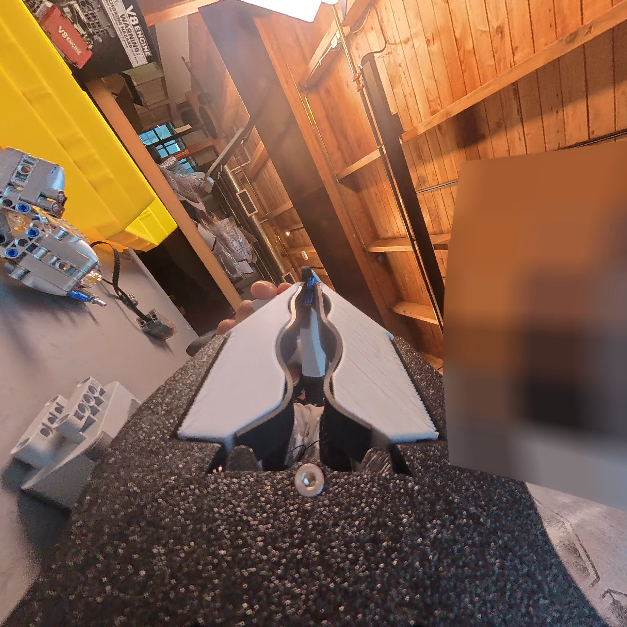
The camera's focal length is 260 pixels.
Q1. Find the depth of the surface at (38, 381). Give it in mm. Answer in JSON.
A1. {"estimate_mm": 146}

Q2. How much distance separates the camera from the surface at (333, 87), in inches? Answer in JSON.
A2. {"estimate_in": 136.3}

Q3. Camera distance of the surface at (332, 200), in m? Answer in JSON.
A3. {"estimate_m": 4.042}

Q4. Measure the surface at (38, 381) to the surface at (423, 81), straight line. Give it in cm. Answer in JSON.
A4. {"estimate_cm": 350.7}

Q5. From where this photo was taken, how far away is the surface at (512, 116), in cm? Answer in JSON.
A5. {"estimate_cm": 213.6}

